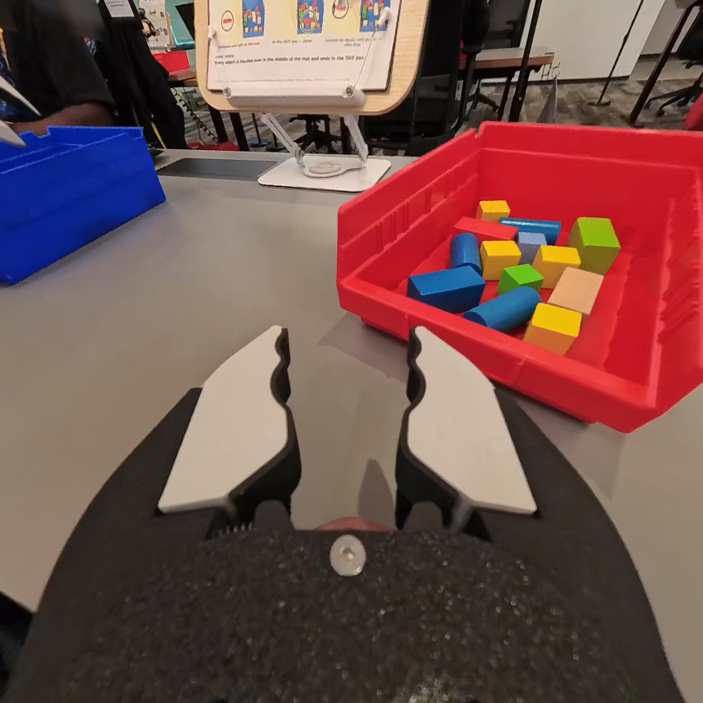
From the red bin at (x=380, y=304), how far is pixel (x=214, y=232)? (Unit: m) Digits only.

0.333

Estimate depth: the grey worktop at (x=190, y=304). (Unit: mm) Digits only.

314

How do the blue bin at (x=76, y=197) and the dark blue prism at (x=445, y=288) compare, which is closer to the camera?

dark blue prism

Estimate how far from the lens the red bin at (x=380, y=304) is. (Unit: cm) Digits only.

21.5

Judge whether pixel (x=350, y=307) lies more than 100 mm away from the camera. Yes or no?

yes

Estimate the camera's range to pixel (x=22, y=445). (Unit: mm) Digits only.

211

